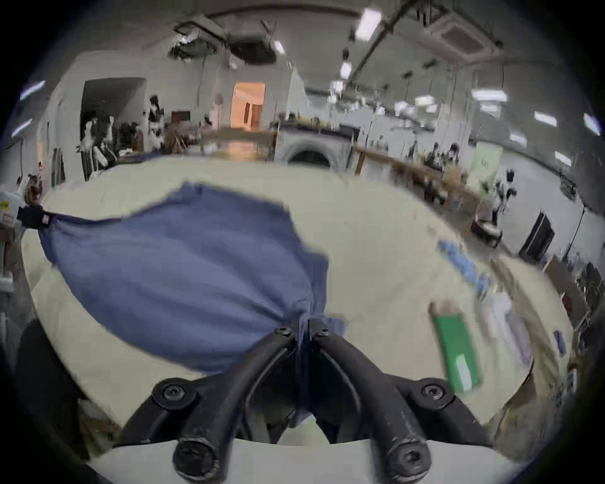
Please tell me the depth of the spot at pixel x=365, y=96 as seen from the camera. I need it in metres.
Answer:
Approximately 5.241 metres.
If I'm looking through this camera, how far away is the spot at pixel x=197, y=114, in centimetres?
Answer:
The spot at pixel x=197, y=114 sits about 416.2 centimetres away.
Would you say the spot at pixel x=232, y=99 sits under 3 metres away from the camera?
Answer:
no
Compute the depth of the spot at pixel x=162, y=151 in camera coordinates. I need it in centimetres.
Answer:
Its depth is about 254.7 centimetres.
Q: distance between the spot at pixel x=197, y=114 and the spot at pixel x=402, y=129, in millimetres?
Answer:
Close to 7486 millimetres.
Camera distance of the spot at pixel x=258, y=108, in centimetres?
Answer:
I'd say 495.9 centimetres.
